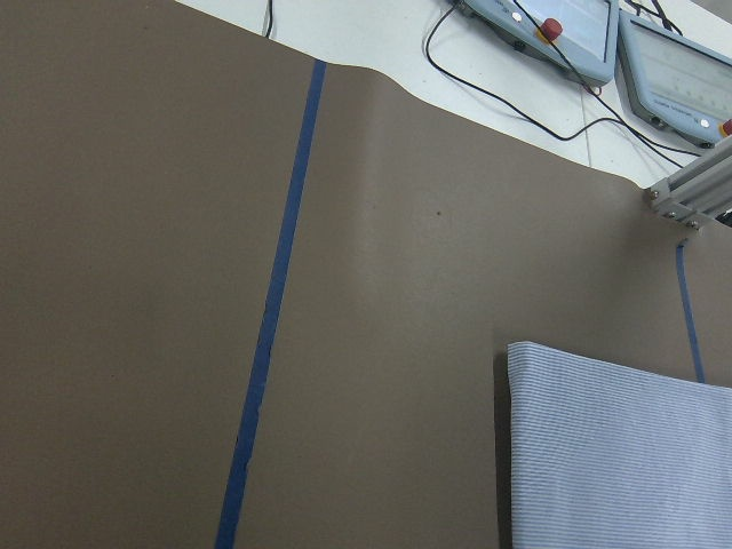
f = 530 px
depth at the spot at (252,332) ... 34 centimeters
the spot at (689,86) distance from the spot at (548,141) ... 34 centimeters
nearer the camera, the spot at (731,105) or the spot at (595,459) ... The spot at (595,459)
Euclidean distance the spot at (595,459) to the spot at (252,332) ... 27 centimeters
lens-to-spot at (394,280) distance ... 40 centimeters
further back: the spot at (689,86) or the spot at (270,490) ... The spot at (689,86)
